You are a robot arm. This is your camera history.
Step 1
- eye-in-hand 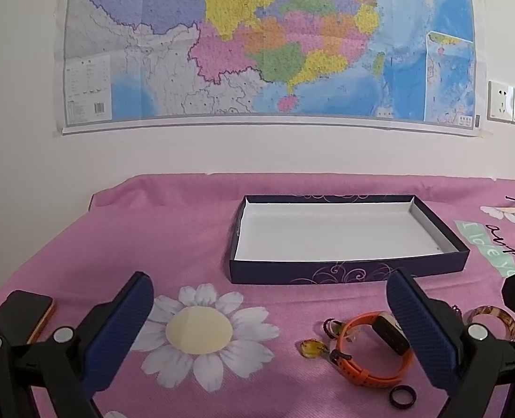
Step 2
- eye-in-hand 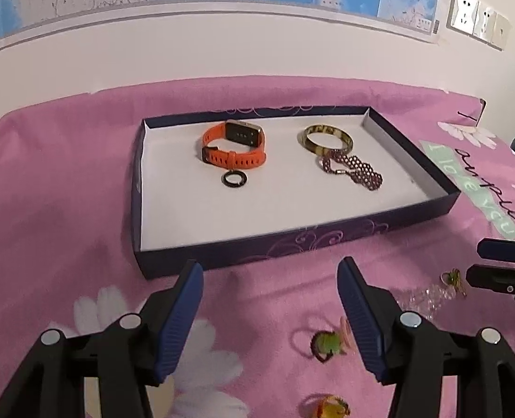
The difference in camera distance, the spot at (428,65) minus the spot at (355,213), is 0.189 metres.
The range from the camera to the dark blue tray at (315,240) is 0.214 metres.
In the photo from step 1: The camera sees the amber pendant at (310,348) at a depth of 0.226 metres.
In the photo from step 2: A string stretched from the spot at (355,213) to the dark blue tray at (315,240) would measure 0.068 metres.
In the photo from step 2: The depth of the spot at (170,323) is 0.081 metres.
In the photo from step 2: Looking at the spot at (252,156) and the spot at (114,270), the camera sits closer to the spot at (114,270).
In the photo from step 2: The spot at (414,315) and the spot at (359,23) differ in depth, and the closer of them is the spot at (414,315).
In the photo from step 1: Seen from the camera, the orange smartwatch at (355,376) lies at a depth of 0.189 metres.
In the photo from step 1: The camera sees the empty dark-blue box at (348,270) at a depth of 0.307 metres.
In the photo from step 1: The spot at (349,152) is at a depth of 0.535 metres.
